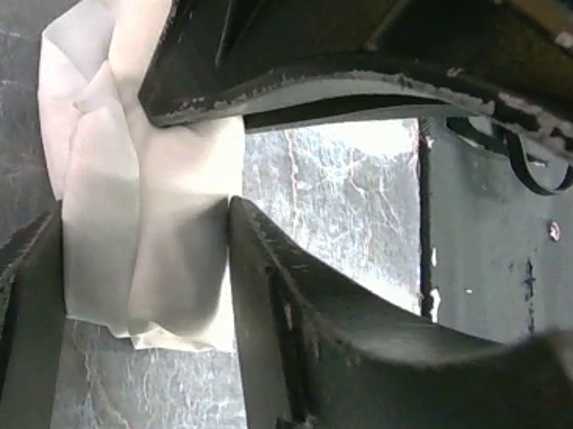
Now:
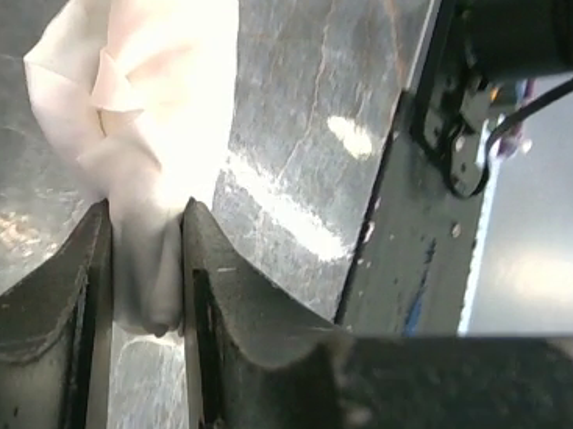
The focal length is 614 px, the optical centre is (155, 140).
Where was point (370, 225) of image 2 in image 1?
[432, 296]
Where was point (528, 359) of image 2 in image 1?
on the gripper
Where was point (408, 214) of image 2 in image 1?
[480, 246]
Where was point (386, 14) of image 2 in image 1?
out of view
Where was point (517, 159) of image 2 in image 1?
out of view
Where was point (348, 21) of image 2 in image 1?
hidden
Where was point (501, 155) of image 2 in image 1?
out of view
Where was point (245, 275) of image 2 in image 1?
on the gripper
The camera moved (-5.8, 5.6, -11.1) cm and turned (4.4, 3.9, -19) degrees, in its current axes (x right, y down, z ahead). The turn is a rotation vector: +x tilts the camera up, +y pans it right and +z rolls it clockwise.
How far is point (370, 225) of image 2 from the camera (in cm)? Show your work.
In image 1: (432, 296)
Lens distortion: small
Without the rotation = (432, 296) rotated by (-4.4, -3.9, 19) degrees = (318, 418)
Disparity in y = 418 − 225 = 193 px
Pixels from centre = 418 − 140 = 278 px
Depth = (focal length × move down − pixels from centre × move ahead) ÷ disparity = (614 × 5.6 − 278 × (-11.1)) ÷ 193 = (3438.4 − (-3085.8)) ÷ 193 = 6524.2 ÷ 193 = 33.8 cm
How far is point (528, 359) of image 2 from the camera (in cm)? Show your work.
In image 1: it moves with the camera, so can't triangulate
Depth ≈ 3.3 cm
